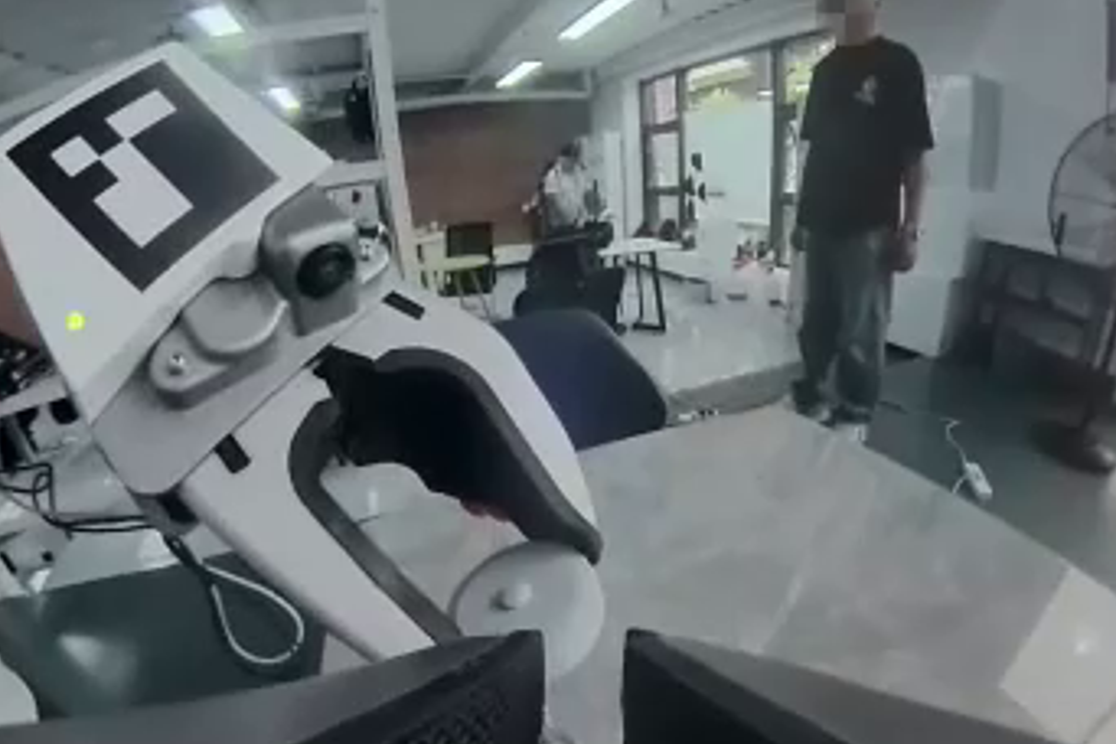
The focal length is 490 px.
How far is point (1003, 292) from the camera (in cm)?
238.3
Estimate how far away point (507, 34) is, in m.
3.847
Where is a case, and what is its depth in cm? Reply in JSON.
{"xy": [520, 595], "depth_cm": 14.2}
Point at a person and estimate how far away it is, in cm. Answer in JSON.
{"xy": [856, 190], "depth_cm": 145.2}
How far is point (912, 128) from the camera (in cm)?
128.7
